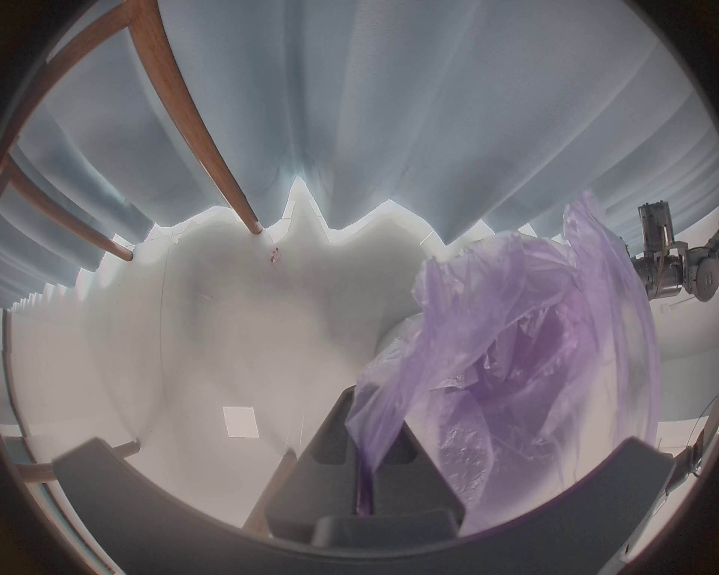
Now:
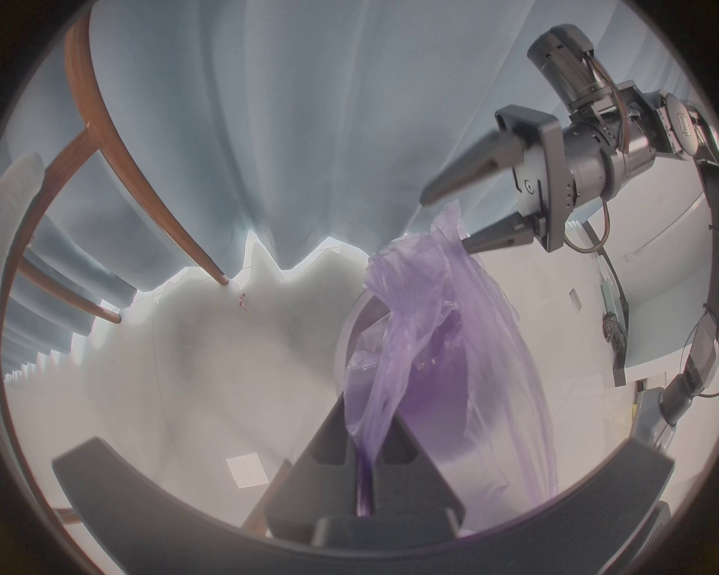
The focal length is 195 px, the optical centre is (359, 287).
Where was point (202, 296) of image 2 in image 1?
[229, 243]
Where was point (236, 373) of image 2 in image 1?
[252, 338]
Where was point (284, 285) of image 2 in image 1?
[327, 247]
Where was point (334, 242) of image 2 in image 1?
[394, 207]
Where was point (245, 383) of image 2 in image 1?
[260, 351]
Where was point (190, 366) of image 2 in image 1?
[200, 319]
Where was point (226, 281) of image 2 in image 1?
[259, 230]
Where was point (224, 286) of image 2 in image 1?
[256, 235]
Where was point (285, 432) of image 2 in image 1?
[296, 415]
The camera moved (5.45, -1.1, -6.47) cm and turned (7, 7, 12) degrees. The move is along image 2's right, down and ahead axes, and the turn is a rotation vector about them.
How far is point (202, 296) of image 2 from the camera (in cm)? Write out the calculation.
In image 1: (229, 243)
Lens distortion: too large to triangulate
Depth by eye ≈ 36.2 cm
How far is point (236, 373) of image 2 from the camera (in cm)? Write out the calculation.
In image 1: (252, 338)
Lens distortion: too large to triangulate
Depth by eye ≈ 32.8 cm
